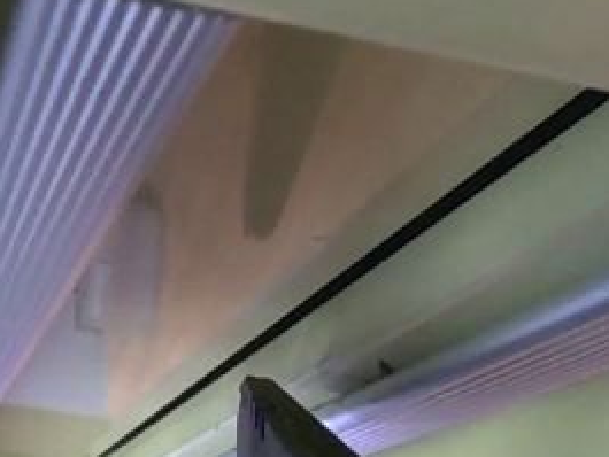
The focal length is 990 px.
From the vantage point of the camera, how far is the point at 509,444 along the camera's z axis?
0.618 feet

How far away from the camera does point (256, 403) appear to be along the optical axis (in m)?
0.134

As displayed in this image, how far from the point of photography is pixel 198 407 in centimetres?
20.1

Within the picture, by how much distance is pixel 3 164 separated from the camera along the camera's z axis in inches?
3.03

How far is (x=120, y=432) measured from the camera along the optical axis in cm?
23.1

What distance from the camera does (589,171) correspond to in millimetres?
103

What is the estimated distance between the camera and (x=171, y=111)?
72 mm

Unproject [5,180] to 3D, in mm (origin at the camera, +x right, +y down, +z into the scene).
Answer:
(-25, -4, 79)

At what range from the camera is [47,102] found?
69 mm

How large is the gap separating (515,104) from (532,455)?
9.7 centimetres

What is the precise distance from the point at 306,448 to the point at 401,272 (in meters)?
0.030

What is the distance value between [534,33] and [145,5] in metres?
0.022

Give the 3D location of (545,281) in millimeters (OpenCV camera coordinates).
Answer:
(25, 6, 114)

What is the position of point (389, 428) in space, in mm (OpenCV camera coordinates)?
(13, 32, 162)

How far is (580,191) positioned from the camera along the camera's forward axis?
10.4cm
